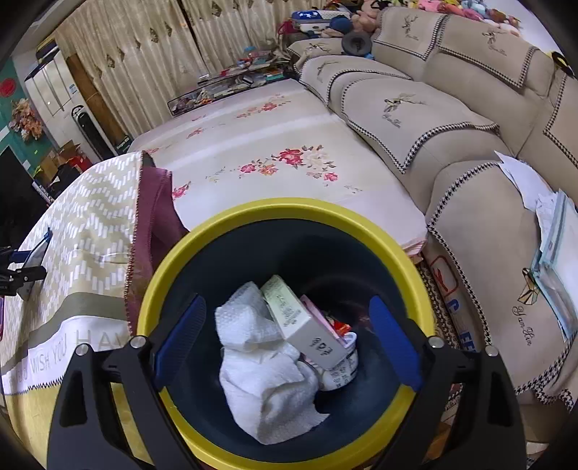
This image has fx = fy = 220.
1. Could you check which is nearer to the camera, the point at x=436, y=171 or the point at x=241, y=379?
point at x=241, y=379
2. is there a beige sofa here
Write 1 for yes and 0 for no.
1
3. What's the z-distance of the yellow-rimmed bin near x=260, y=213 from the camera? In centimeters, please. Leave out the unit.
19.8
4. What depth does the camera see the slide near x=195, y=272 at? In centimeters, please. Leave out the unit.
slide not visible
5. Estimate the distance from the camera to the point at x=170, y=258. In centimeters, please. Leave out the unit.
18.2
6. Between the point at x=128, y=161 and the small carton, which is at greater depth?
point at x=128, y=161
